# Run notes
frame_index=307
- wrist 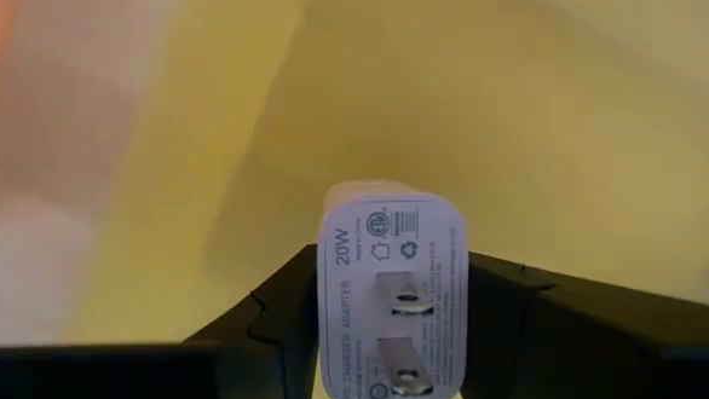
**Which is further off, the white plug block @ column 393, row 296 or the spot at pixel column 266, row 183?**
spot at pixel column 266, row 183

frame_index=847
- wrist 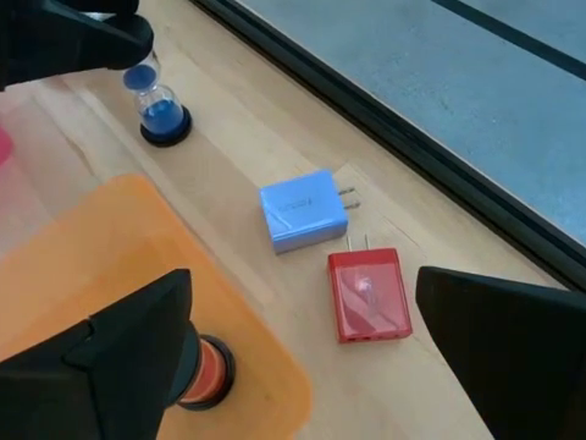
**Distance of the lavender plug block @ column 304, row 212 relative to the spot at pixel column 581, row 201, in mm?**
1269

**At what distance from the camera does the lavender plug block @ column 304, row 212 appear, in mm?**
281

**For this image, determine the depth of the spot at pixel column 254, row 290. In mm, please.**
285

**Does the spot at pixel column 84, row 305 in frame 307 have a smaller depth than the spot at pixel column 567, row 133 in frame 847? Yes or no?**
Yes

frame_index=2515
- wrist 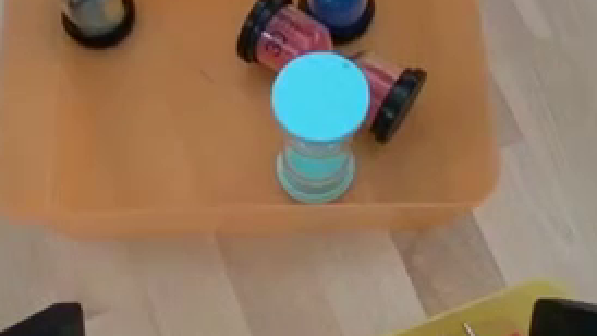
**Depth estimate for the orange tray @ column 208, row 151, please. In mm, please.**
419

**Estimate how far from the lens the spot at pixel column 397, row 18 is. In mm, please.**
448

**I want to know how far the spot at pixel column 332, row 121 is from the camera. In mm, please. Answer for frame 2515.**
320

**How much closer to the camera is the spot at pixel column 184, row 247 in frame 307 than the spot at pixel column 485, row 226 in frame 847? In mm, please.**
166

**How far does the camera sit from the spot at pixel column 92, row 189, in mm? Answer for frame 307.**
127

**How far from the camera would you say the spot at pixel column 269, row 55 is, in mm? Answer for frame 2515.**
407

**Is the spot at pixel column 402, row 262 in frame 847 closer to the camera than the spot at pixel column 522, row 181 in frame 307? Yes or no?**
No

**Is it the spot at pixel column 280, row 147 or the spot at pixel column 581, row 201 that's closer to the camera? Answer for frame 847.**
spot at pixel column 280, row 147

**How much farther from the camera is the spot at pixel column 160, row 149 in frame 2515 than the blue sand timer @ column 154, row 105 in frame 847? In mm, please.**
98

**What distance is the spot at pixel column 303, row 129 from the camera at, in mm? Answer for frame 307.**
123

